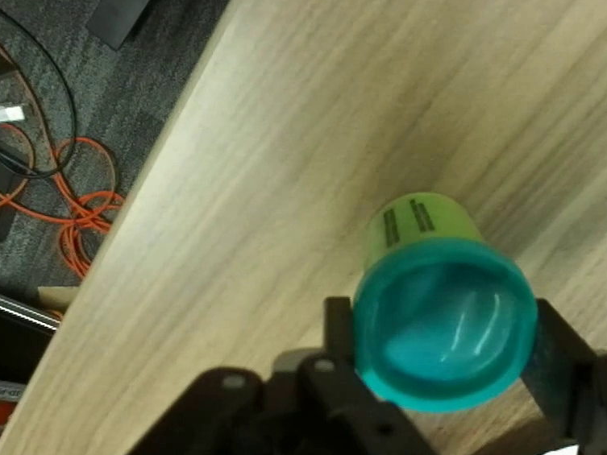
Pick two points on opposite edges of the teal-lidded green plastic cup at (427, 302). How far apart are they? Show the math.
Actual size: about 4.7 cm
Opposite edges: (357, 288), (536, 325)
Size in the image = sqrt((536 - 357)^2 + (325 - 288)^2) = 183 px
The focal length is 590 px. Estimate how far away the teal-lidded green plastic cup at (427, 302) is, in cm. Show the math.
Distance = focal length * actual size / size in the image = 590 * 4.7 / 183 = 15.2 cm
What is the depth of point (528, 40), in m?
0.173
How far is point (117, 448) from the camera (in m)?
0.252
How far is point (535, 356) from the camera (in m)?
0.154
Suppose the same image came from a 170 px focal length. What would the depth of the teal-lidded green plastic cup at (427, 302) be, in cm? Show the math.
Distance = focal length * actual size / size in the image = 170 * 4.7 / 183 = 4.4 cm
